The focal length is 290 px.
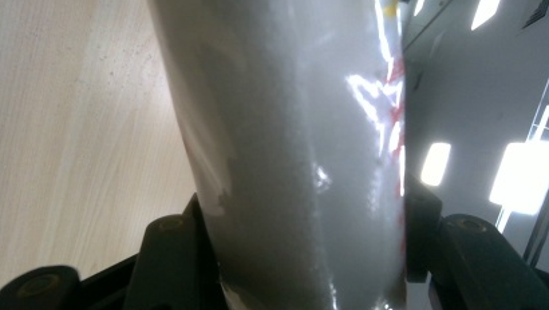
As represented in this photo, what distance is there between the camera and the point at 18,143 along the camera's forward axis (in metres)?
0.161

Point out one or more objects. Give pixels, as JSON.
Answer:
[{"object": "bag", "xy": [293, 140]}]

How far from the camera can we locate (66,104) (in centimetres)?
18.3

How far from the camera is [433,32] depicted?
2.263 meters

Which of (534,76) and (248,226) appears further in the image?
(534,76)

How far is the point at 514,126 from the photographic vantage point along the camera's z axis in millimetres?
1488

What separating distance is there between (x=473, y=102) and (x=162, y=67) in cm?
202.2

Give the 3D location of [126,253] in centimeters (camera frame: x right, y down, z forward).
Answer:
(-15.7, 10.5, 30.7)

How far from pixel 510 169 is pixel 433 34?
129.0 cm

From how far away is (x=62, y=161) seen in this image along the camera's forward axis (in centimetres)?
19.5

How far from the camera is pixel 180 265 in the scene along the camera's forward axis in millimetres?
58

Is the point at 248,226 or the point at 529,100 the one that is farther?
the point at 529,100

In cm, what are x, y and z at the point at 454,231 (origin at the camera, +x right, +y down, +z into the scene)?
(4.1, 1.8, 6.6)

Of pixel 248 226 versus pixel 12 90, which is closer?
pixel 248 226

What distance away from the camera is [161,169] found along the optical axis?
1.079 feet

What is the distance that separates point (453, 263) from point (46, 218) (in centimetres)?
23.7

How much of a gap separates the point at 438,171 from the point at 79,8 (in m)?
2.187

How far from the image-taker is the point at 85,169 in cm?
21.6
